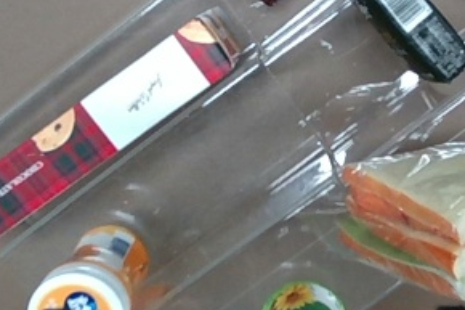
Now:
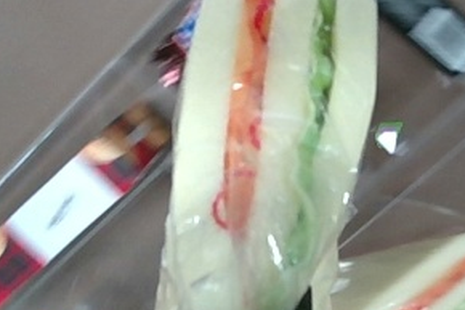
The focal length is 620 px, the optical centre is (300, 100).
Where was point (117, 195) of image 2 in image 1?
[205, 84]
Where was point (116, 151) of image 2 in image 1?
[210, 38]
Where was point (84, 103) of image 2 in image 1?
[143, 15]
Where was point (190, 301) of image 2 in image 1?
moved
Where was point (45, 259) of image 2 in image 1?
[117, 147]
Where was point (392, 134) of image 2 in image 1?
hidden
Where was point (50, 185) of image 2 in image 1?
[137, 64]
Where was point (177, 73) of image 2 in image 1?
out of view
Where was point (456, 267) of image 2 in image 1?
out of view
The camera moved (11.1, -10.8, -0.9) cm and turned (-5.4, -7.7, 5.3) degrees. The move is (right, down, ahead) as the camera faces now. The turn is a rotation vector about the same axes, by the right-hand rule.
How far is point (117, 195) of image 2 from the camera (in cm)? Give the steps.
Match in image 1: (205, 84)
Lens distortion: small
Corrected for the turn = (205, 84) rotated by (5.4, 7.7, -5.3) degrees = (285, 31)
Disparity in x = 285 - 117 = 168 px
Pixels from centre = 285 - 300 = -15 px
Depth = (focal length · move right - pixels from centre · move ahead) / disparity = (620 · 11.1 - (-15) · (-0.9)) / 168 = (6882 - 13.5) / 168 = 6868.5 / 168 = 40.9 cm
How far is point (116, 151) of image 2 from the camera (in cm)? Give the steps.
Match in image 1: (210, 38)
Lens distortion: small
Corrected for the turn = (210, 38) rotated by (5.4, 7.7, -5.3) degrees = (285, -16)
Disparity in x = 285 - 116 = 169 px
Pixels from centre = 285 - 300 = -15 px
Depth = (focal length · move right - pixels from centre · move ahead) / disparity = (620 · 11.1 - (-15) · (-0.9)) / 169 = (6882 - 13.5) / 169 = 6868.5 / 169 = 40.6 cm
